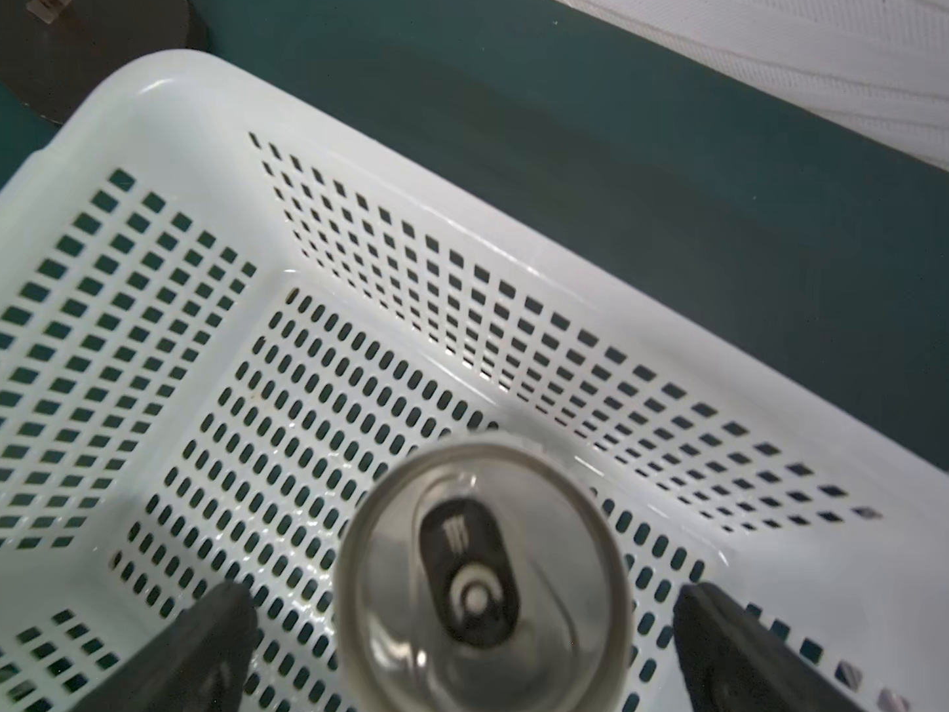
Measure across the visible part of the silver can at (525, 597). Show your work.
Real span ≈ 5.5 cm
Edges: (336, 601), (629, 595)
Apparent span = sqrt((629 - 336)^2 + (601 - 595)^2) = 293 px
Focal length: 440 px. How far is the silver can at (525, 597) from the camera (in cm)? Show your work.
Distance = focal length * real span / apparent span = 440 * 5.5 / 293 = 8.3 cm
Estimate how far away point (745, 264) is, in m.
0.245
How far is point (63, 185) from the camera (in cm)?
16.4
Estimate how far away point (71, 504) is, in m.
0.219
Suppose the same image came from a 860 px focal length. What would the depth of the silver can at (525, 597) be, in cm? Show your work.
Distance = focal length * real span / apparent span = 860 * 5.5 / 293 = 16.1 cm
